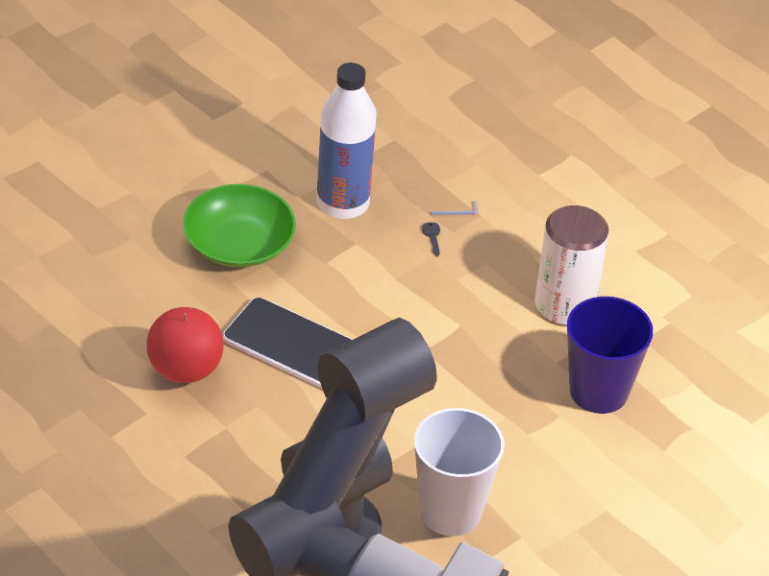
So how far away from us is the can at (570, 261) in this picture?
Answer:
9.1 ft
Report the depth value at the key at (433, 233).
Answer:
9.6 ft
Less than 20 ft from the camera: is that where the cup at (606, 351) is? Yes or no?
Answer:
yes
Estimate, in the real 3D scene, the distance from the can at (570, 261) to the key at (433, 233).
Answer:
0.7 ft
